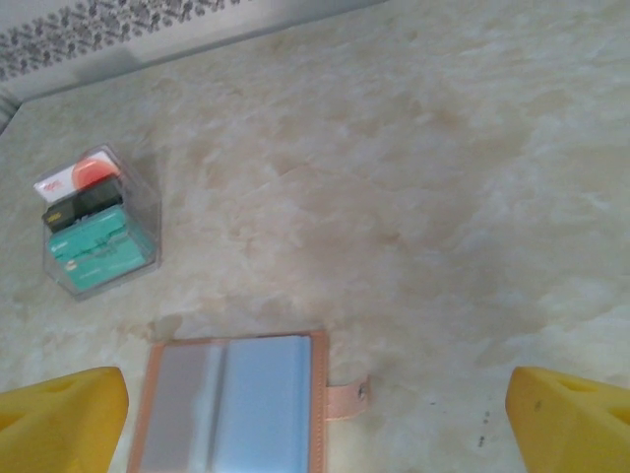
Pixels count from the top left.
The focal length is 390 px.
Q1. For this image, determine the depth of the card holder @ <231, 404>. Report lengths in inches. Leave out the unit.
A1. 11.2

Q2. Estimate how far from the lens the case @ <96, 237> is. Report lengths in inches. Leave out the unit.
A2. 15.1

